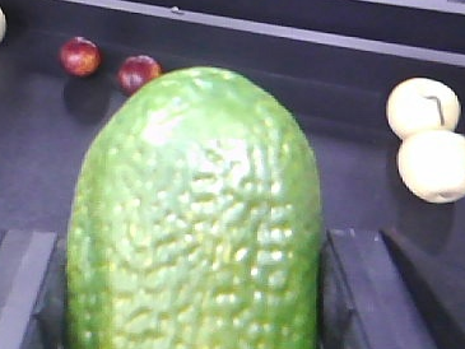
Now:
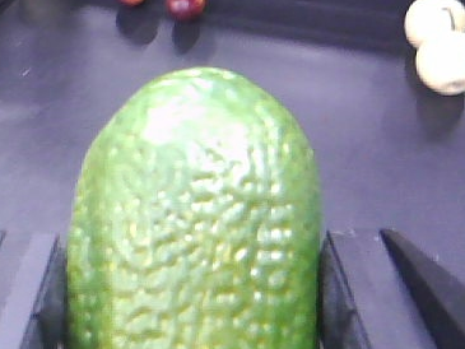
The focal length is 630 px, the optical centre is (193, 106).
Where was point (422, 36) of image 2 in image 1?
[406, 129]
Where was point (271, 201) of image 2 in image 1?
moved
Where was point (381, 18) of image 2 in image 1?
[362, 97]
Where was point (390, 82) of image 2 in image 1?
[368, 183]
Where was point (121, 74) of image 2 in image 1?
[59, 165]
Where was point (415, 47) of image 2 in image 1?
[399, 138]
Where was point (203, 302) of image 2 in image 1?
moved
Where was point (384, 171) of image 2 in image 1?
hidden
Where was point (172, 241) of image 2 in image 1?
moved
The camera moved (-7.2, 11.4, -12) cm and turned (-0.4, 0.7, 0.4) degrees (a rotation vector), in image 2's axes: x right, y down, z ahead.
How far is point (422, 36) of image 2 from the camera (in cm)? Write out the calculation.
Same point in image 1: (406, 129)
Lens distortion: small
Without the rotation = (406, 129) rotated by (0.4, -0.7, -0.4) degrees = (398, 123)
Disparity in y = 123 − 36 = 87 px
Pixels from centre = 123 − 106 = 17 px
Depth = (focal length × move down − pixels from centre × move ahead) / disparity = (630 × 11.4 − 17 × (-12)) / 87 = (7182 − (-204)) / 87 = 7386 / 87 = 84.9 cm
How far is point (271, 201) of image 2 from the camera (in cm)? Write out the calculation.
Same point in image 1: it moved, so can't triangulate
Depth ≈ 12.3 cm
